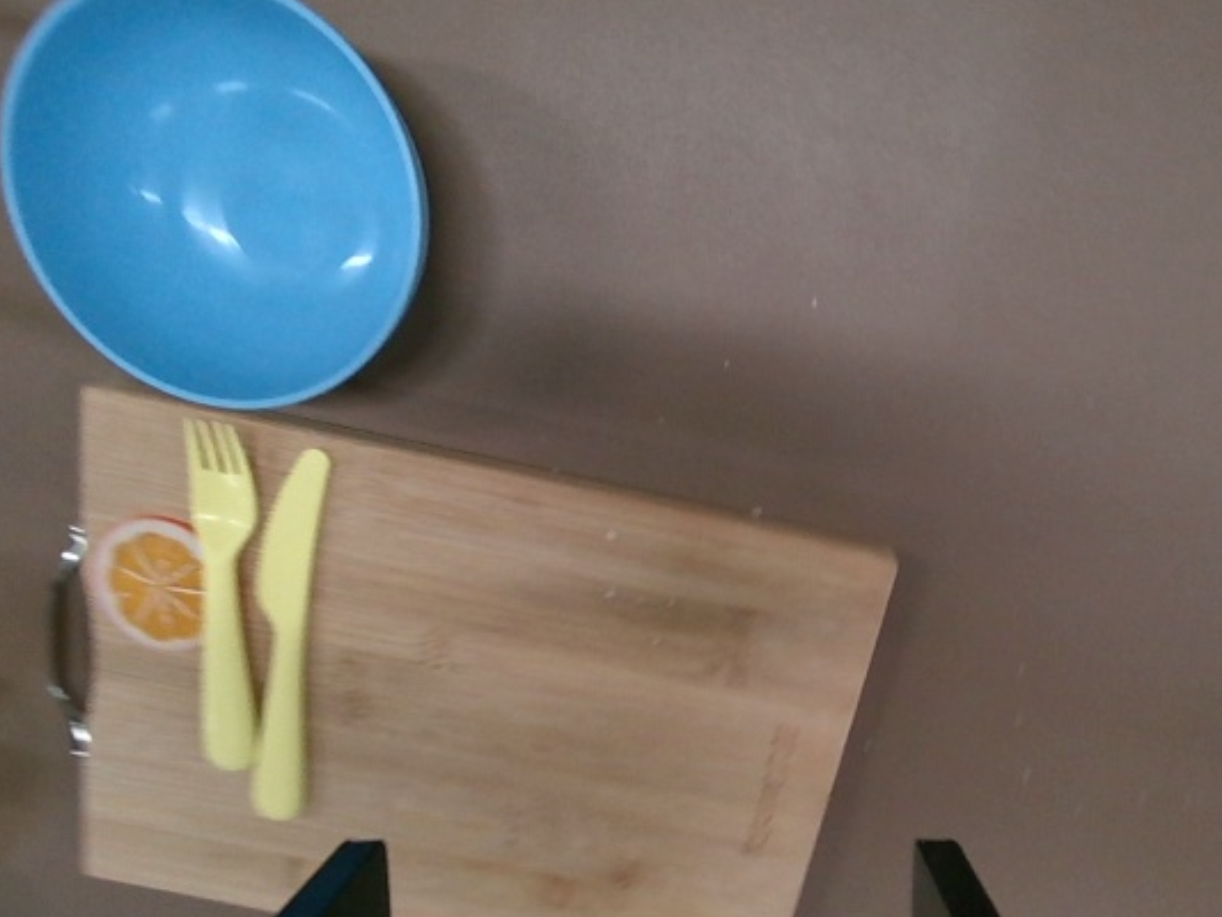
Quick check: width of the orange? Report lengths in millimeters. Reply in plain English.
The orange has a width of 47 millimetres.
From the camera, how far is the yellow plastic fork? Report lengths in millimeters. Reply in plain English.
The yellow plastic fork has a depth from the camera of 349 millimetres.
What distance is the orange from the camera at? Report lengths in millimeters. Reply in plain English.
The z-distance from the camera to the orange is 362 millimetres.
